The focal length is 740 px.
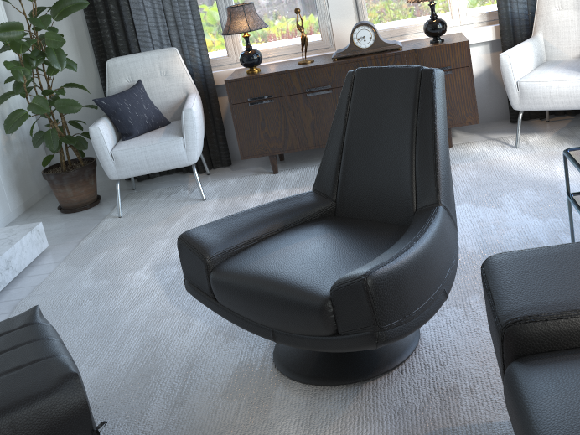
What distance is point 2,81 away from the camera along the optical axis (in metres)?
4.60

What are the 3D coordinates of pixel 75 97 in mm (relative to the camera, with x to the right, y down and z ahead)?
(-1399, -784, 4880)

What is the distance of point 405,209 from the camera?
7.78 ft

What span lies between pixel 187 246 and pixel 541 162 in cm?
212

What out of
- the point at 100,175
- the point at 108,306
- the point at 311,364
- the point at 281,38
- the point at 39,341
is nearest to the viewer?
the point at 39,341

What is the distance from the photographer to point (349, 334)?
6.43ft

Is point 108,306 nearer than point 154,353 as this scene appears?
No

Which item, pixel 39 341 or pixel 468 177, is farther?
pixel 468 177

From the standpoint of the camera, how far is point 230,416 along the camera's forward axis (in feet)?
7.22

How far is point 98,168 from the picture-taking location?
198 inches

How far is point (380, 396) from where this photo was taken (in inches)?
84.5

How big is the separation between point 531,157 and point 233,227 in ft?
6.59

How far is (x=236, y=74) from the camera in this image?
14.3 ft

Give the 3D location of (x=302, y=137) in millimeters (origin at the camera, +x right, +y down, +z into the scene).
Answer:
(70, -467, 4290)

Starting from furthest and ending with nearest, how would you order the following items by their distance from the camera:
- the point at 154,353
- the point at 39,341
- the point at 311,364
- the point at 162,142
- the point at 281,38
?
the point at 281,38, the point at 162,142, the point at 154,353, the point at 311,364, the point at 39,341

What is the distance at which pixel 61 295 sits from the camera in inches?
129

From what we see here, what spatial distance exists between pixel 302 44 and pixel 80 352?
2.24 metres

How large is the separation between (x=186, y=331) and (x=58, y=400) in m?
0.95

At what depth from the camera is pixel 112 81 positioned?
4471 mm

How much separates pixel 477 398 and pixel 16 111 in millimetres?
3101

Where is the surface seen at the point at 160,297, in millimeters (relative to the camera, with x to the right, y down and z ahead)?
(-521, 318, 3083)

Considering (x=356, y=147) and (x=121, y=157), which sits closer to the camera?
(x=356, y=147)

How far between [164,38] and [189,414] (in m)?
2.84
